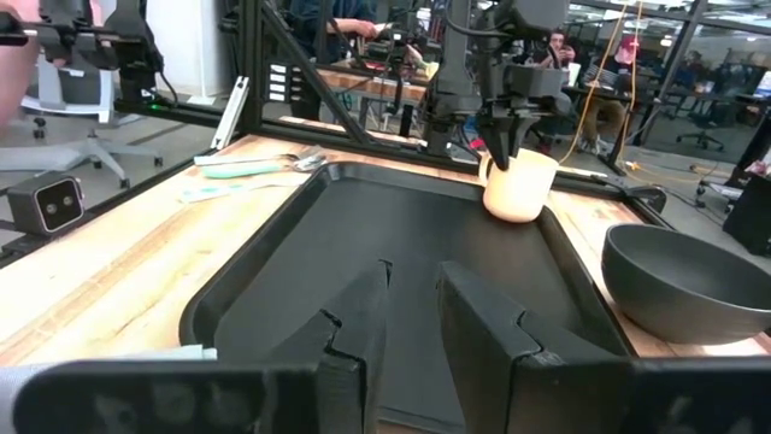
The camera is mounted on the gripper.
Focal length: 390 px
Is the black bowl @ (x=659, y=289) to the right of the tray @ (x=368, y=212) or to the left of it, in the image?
right

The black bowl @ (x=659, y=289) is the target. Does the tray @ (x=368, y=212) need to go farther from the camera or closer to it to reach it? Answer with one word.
closer

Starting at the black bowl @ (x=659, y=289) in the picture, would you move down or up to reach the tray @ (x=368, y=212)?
up

